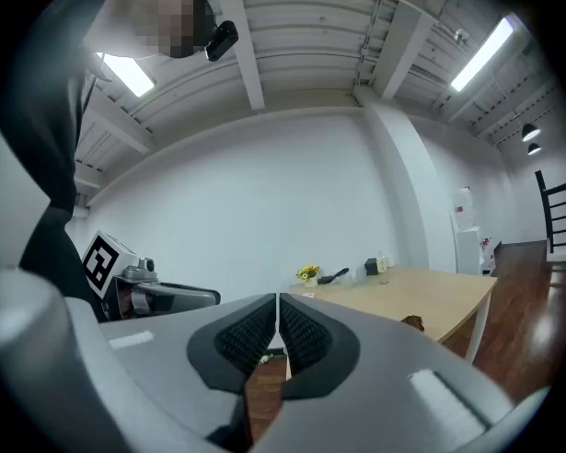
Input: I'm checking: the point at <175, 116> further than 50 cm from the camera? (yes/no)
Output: Yes.
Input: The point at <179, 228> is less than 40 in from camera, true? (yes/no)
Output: No.
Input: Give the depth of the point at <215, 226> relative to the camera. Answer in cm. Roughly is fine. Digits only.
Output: 131
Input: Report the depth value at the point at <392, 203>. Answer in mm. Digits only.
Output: 1279
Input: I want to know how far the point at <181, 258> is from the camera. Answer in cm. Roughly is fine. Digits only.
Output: 129
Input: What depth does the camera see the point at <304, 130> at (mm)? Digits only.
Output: 1409
